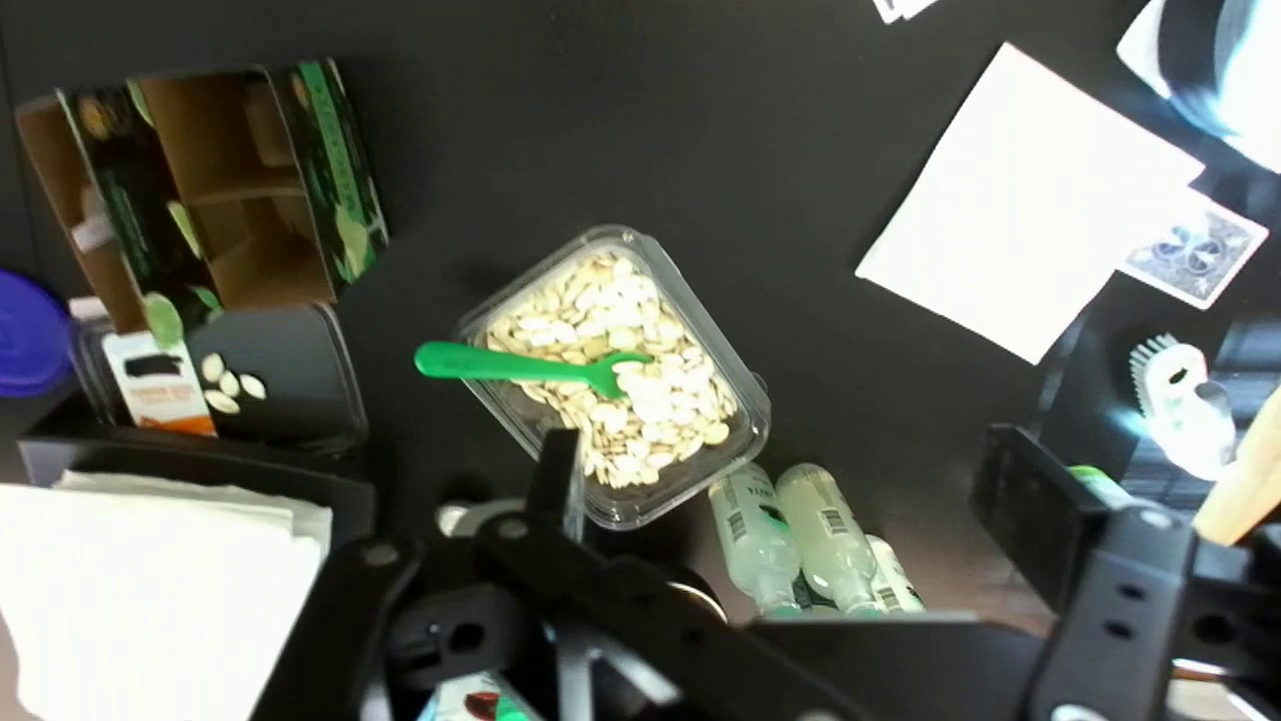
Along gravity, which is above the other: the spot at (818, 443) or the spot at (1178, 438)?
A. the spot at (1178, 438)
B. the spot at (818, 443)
A. the spot at (1178, 438)
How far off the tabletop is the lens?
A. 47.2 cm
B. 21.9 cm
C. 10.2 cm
A. 47.2 cm
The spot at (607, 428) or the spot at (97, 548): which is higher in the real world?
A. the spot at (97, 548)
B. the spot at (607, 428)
A. the spot at (97, 548)
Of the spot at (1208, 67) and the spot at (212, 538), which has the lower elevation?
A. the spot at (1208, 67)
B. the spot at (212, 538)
A. the spot at (1208, 67)
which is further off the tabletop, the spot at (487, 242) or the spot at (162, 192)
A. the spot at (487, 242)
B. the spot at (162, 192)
B. the spot at (162, 192)
